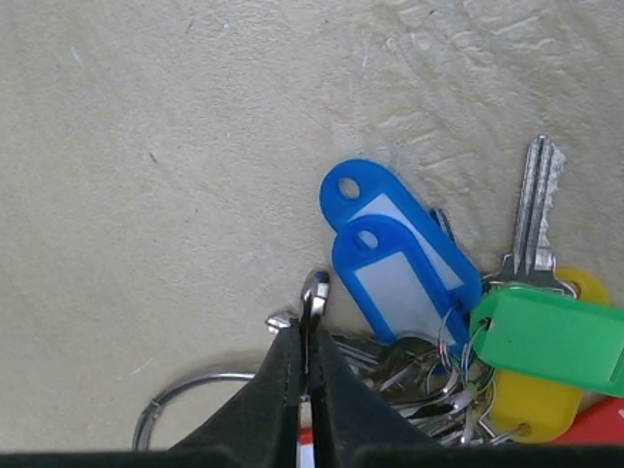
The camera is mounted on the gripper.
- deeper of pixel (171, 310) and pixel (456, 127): pixel (171, 310)
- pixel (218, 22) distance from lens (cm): 13.4
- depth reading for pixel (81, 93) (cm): 14.4
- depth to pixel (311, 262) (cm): 14.7
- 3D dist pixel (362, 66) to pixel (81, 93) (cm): 7.1
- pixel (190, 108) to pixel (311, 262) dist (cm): 4.9
